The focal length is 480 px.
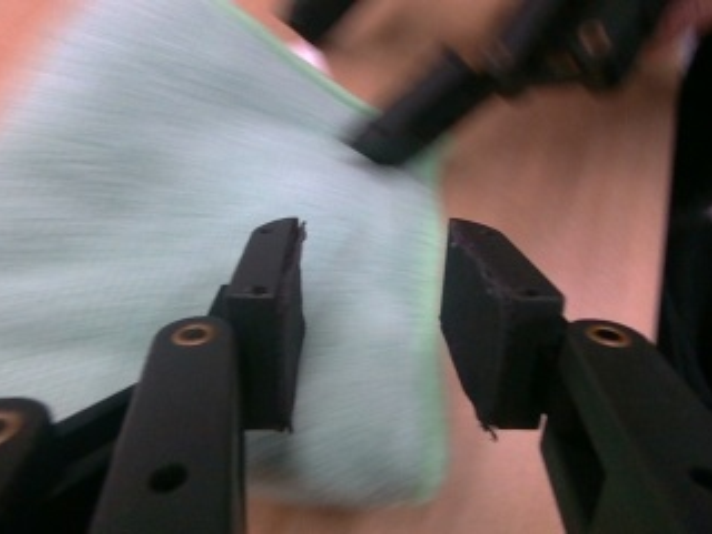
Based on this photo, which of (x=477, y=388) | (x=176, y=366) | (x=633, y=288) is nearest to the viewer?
(x=176, y=366)

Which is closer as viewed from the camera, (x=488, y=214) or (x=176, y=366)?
(x=176, y=366)

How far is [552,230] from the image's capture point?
0.169m

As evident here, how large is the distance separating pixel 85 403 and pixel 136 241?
50 millimetres

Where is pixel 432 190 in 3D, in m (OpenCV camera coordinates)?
(0.026, -0.026, 0.164)

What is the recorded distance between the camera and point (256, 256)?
90 mm

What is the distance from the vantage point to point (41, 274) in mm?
124

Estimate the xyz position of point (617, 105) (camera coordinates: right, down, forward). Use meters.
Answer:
(0.110, -0.068, 0.205)

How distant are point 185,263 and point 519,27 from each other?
0.341 feet

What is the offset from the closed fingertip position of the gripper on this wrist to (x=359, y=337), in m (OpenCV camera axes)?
(-0.006, 0.016, 0.013)

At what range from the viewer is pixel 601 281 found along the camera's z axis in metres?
0.164

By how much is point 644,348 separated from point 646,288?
112 mm

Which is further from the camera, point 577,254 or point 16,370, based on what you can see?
point 577,254

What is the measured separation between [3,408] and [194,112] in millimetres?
117

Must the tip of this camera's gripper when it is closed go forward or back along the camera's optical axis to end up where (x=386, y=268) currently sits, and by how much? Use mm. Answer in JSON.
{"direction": "forward", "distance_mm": 33}

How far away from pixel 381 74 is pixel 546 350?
13.8 centimetres

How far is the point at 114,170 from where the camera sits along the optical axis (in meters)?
0.141

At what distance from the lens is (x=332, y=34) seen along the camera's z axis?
0.176 meters

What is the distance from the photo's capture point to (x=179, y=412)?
0.058 m

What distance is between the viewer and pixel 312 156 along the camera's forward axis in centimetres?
15.8

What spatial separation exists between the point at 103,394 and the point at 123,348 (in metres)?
0.015

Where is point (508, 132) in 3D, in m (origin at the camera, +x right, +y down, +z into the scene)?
(0.058, -0.051, 0.184)

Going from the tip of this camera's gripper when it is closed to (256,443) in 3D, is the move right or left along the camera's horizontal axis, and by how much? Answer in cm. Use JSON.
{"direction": "left", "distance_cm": 2.8}

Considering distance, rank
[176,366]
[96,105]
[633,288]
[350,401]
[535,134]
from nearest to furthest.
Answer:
1. [176,366]
2. [350,401]
3. [96,105]
4. [633,288]
5. [535,134]

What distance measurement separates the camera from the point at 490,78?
131mm

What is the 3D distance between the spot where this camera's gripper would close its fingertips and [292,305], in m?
0.030

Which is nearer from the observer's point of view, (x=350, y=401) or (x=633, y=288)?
(x=350, y=401)
